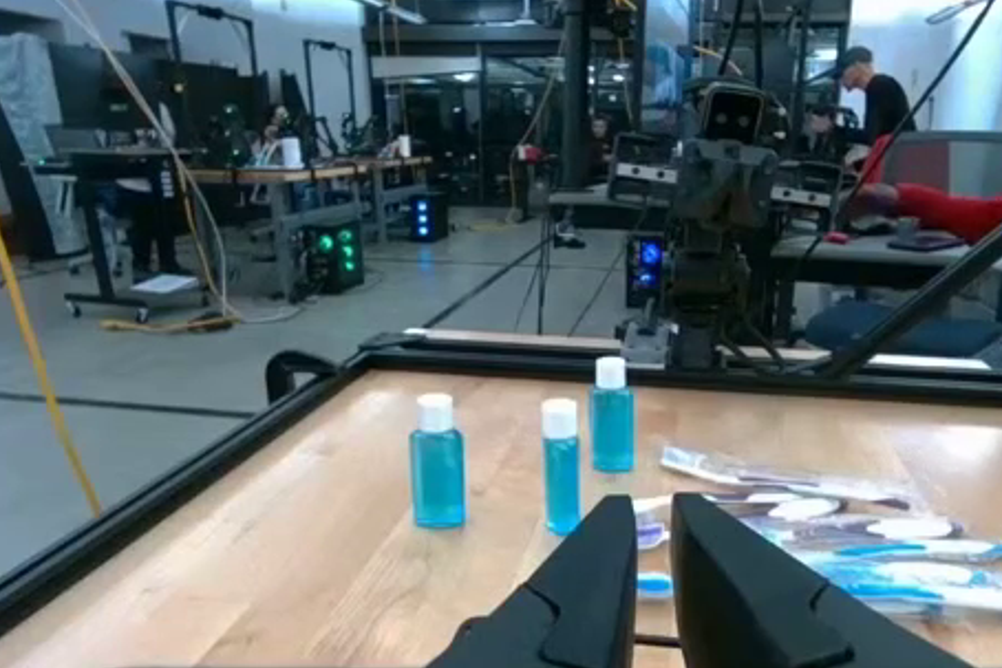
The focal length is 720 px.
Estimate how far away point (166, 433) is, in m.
2.796
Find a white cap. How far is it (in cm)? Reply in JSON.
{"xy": [559, 408], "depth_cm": 45.3}
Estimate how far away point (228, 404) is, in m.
3.067
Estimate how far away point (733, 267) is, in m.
0.719
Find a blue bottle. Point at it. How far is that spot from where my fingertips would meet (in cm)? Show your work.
Where the fingertips would meet: pixel (648, 517), depth ≈ 11.0 cm
Blue bottle: pixel (435, 442), depth ≈ 46.3 cm
Ahead = object depth - fingertip depth = 46.3 - 11.0 = 35.3 cm
Right of the fingertips ≈ -10.4 cm
Down from the fingertips ≈ 1.3 cm
Distance = √(ahead² + right² + down²) = √(35.3² + (-10.4)² + 1.3²) = 36.8 cm
